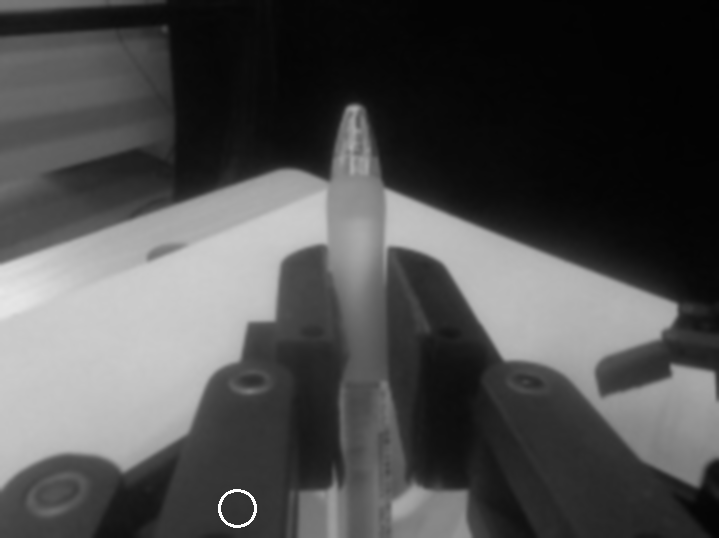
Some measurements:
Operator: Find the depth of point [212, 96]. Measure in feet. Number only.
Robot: 4.9
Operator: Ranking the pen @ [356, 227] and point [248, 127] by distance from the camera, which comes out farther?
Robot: point [248, 127]
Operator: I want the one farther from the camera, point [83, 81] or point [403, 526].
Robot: point [83, 81]
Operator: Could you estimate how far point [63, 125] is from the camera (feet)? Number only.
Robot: 4.8
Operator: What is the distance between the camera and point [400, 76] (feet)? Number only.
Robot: 3.6
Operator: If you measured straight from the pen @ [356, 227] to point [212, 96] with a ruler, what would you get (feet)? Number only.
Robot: 5.0
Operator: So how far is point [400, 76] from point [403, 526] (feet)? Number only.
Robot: 3.4
